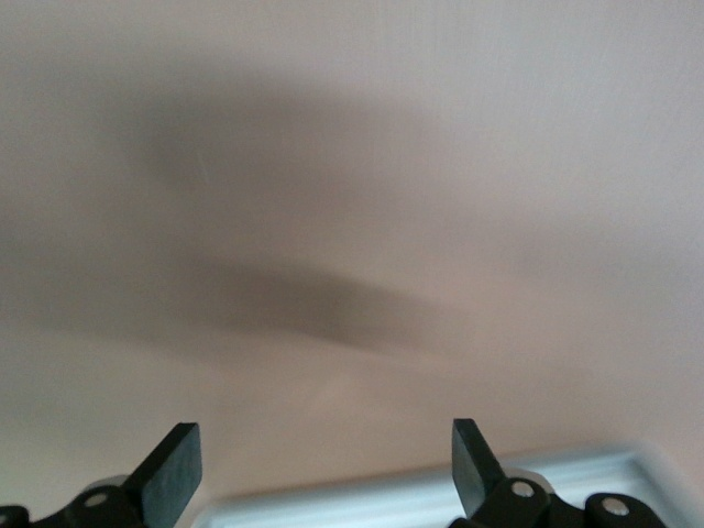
Operator: From this vantage point, how far off is pixel (x=496, y=407)?
Robot: It's about 248 mm away.
Operator: Measure the straight-line distance from pixel (x=496, y=407) to pixel (x=109, y=504).
Robot: I'd say 206 mm.
Operator: In the actual world, pixel (x=209, y=260) is how far from pixel (x=564, y=161)?
Robot: Straight line: 173 mm.
Operator: Say the depth of pixel (x=209, y=260).
Robot: Approximately 211 mm.
Operator: does pixel (x=190, y=512) exceed 200 mm in distance from the camera
(Y/N)
Robot: Y.
Operator: What depth does the camera see pixel (x=109, y=504) at?
Robot: I'd say 101 mm.
Operator: Depth estimate for pixel (x=282, y=493), please.
Robot: About 280 mm from the camera.
Operator: How far into the scene is pixel (x=623, y=128), counting from the camera?
Robot: Approximately 184 mm.
